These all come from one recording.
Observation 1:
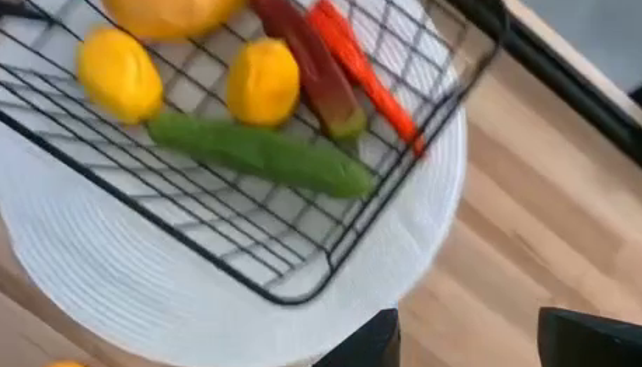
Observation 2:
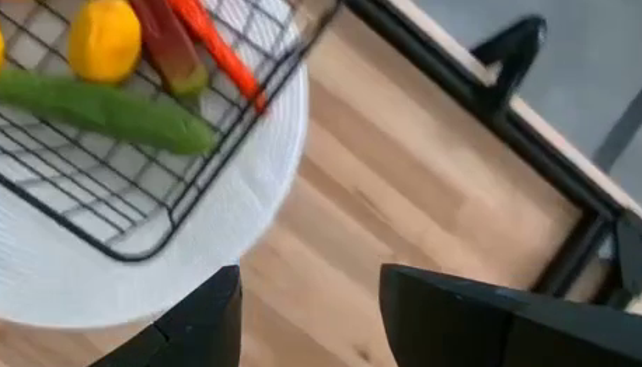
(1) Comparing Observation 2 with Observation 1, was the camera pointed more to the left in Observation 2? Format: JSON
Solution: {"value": "no"}
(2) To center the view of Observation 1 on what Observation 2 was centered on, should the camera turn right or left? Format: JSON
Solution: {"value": "right"}
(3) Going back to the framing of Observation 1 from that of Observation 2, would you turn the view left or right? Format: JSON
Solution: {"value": "left"}
